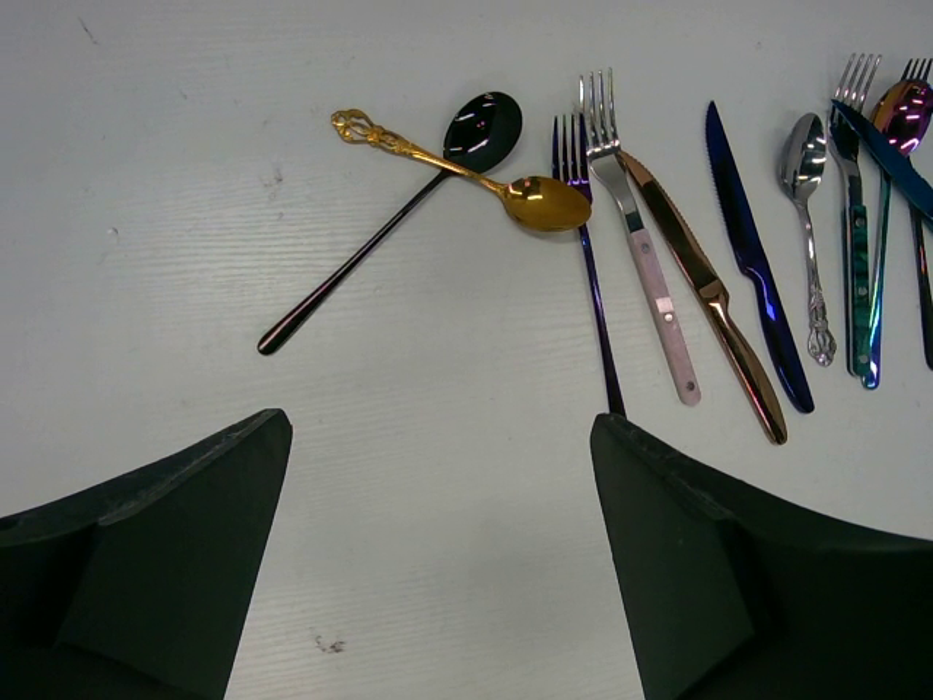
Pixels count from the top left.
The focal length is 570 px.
A card covers exactly one half of the image, right or left. Which half must it be if the copper knife seen at (707, 292) is showing?

left

Is the blue knife seen at (751, 248) most distant from the left or right edge of the photo?

left

If a line-scan sensor read this frame column by column starting from the left edge, which would it capture first, the blue knife seen at (751, 248) or the dark fork seen at (594, 283)?

the dark fork

Pushing the black spoon seen at (481, 129) in a straight line until it touches the copper knife seen at (707, 292): which way does the black spoon seen at (481, 129) travel in the camera's view, left or right?

right

If you index the photo as a matrix with rows counted from the top, does the black spoon seen at (481, 129) sit in a later row than the pink-handled fork seen at (642, 248)?

no

